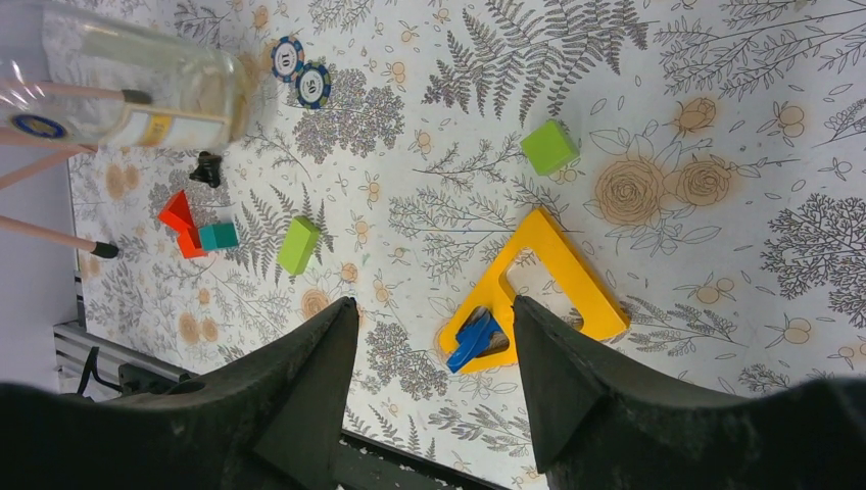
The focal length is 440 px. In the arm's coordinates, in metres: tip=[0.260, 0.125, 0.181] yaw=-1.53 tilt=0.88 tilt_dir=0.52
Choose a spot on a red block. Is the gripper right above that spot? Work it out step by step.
Red block: pixel (176, 214)
Going straight down, the gripper lands at: (557, 251)
Gap right in the image ≈ -0.415 m
Gap up in the image ≈ 0.018 m
Image right, in the arm's axes = (cos(yaw), sin(yaw)) = (cos(-1.53), sin(-1.53)) = (0.041, -0.999)
Image up, in the arm's axes = (-sin(yaw), cos(yaw)) = (0.999, 0.041)
Move = gap right × image right + gap up × image up = -0.415 × (0.041, -0.999) + 0.018 × (0.999, 0.041) = (0.001, 0.415) m
Target = tip + move = (0.260, 0.125) + (0.001, 0.415) = (0.261, 0.540) m
Distance to move = √(0.001² + 0.415²) = 0.415 m
Lined up (within 0.02 m)? 0.415 ≥ 0.02, so no
